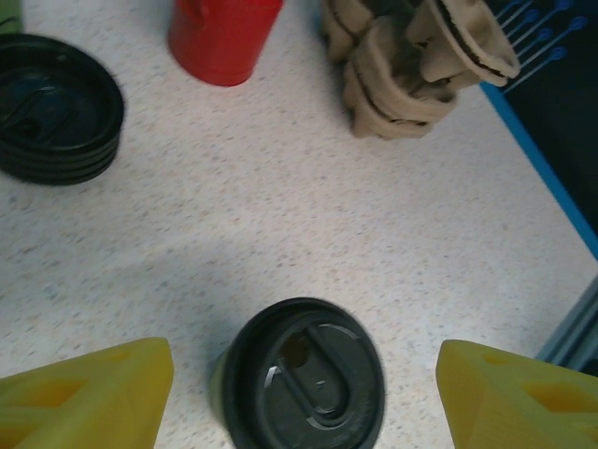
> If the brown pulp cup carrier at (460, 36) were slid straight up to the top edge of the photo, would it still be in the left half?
no
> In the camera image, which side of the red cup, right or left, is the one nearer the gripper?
right
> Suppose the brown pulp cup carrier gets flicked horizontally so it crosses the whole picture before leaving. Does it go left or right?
left
